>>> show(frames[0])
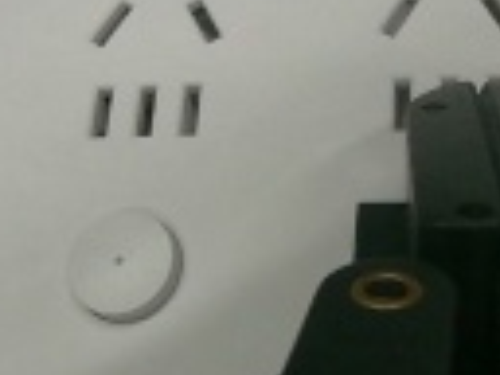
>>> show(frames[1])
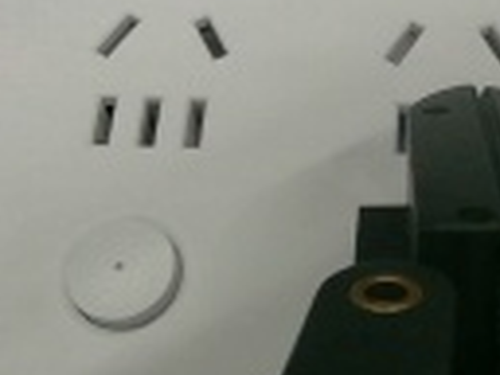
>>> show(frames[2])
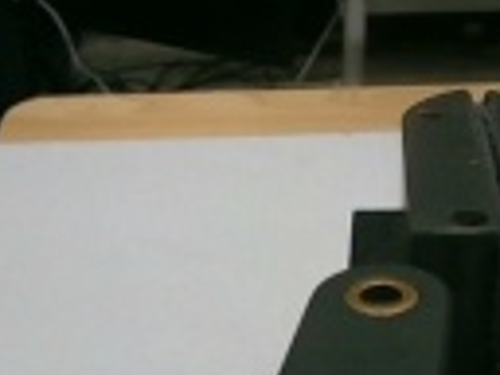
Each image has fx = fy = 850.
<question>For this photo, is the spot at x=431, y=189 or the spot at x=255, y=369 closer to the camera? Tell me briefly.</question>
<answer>The spot at x=431, y=189 is closer to the camera.</answer>
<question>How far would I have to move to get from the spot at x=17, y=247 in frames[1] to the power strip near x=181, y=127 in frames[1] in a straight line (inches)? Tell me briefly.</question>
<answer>Straight line: 1.1 inches.</answer>
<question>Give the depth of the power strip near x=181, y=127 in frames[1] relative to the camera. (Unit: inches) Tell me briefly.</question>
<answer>I'd estimate 4.8 inches.</answer>
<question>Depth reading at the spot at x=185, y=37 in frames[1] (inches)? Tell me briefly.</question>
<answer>It's 5.1 inches away.</answer>
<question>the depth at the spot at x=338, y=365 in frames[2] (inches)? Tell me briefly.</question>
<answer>Close to 2.6 inches.</answer>
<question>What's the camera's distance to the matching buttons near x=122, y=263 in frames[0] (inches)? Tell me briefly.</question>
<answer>It's roughly 4.5 inches from the lens.</answer>
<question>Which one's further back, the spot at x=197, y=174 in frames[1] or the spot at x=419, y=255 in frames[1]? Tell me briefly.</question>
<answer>The spot at x=197, y=174 in frames[1] is the farther one.</answer>
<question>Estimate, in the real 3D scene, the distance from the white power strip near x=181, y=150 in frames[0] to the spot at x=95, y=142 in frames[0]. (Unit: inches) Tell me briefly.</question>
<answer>My estimate is 0.5 inches.</answer>
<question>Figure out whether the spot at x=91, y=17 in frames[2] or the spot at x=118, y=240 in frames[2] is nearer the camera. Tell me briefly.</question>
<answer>The spot at x=118, y=240 in frames[2] is nearer.</answer>
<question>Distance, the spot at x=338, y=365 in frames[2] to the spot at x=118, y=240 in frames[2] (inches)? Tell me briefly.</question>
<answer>~13.3 inches</answer>
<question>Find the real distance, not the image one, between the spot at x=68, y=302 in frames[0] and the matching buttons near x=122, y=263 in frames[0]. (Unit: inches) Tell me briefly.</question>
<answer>0.3 inches</answer>
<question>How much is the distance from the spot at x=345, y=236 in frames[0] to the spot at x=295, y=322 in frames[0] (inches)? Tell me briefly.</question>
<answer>About 0.5 inches.</answer>
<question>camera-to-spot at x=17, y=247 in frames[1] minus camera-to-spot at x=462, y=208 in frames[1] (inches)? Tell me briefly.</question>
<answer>The spot at x=17, y=247 in frames[1] is farther by 1.5 inches.</answer>
